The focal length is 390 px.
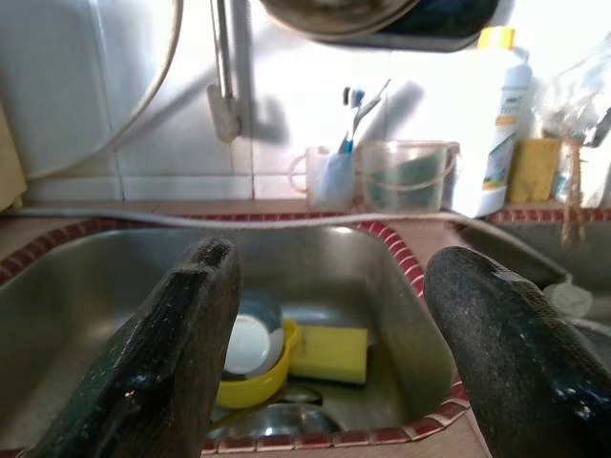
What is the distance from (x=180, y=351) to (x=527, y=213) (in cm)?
57.9

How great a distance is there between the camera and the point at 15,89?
1.624 feet

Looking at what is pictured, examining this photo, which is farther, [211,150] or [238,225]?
[211,150]

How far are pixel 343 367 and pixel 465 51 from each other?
0.439 metres

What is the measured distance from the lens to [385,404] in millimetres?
406

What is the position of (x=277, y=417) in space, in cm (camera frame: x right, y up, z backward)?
(-3.1, -18.4, -36.9)

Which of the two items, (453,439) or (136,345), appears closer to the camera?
(136,345)

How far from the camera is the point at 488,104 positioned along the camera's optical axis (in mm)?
451

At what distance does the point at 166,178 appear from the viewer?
0.555m

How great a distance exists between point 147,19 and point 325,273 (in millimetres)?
395

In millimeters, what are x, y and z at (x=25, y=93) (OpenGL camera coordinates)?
(-369, 174, -498)

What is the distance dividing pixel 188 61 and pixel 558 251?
0.571 metres

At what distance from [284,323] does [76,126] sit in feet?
1.262

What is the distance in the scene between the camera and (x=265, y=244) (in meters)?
0.507

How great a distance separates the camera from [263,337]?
0.367 m

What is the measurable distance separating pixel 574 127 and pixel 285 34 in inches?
15.41

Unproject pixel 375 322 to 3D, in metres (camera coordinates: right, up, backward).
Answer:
(0.083, -0.120, -0.479)

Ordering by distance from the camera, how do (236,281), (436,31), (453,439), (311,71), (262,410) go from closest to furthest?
1. (236,281)
2. (453,439)
3. (262,410)
4. (436,31)
5. (311,71)

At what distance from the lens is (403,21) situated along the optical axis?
461 millimetres

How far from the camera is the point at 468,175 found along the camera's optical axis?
1.618ft

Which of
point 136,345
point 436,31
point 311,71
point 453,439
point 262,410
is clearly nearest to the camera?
point 136,345

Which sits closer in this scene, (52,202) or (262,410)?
(262,410)

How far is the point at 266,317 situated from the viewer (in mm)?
387
